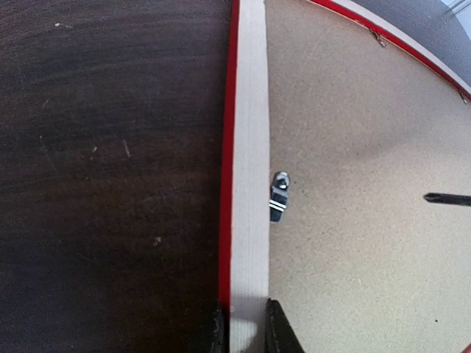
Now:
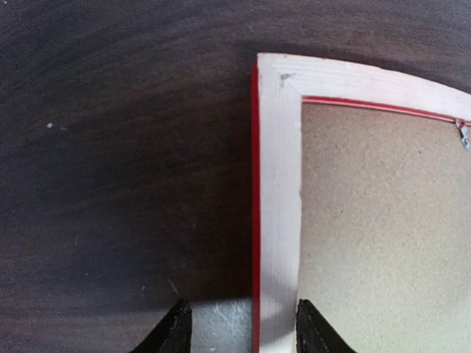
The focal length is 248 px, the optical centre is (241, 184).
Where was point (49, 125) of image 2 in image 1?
[57, 24]
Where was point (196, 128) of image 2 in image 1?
[172, 33]
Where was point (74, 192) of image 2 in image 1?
[60, 66]
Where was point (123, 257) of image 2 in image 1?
[85, 118]
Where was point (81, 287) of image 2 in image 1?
[28, 154]
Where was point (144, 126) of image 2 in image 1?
[134, 28]
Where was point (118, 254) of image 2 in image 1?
[81, 114]
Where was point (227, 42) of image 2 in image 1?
out of view
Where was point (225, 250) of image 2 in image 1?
[182, 115]
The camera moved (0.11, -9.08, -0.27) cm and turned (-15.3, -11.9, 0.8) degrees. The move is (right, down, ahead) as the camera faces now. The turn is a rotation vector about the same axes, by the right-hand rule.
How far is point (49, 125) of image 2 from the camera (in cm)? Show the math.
Same point in image 1: (57, 24)
Lens distortion: too large to triangulate
Depth by eye: about 9.3 cm
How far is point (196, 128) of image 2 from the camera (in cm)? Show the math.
Same point in image 1: (172, 33)
Lens distortion: too large to triangulate
Depth by eye: about 10.1 cm
